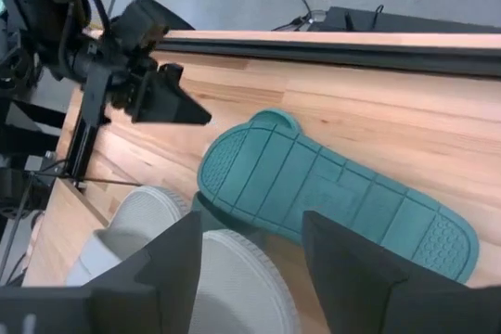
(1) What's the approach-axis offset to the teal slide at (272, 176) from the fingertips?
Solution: Something like 17.2 centimetres.
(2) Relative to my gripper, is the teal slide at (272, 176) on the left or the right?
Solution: Looks like right.
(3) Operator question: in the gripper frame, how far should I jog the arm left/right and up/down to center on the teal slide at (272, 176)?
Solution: Move 3.2 centimetres to the right and 5.3 centimetres down.
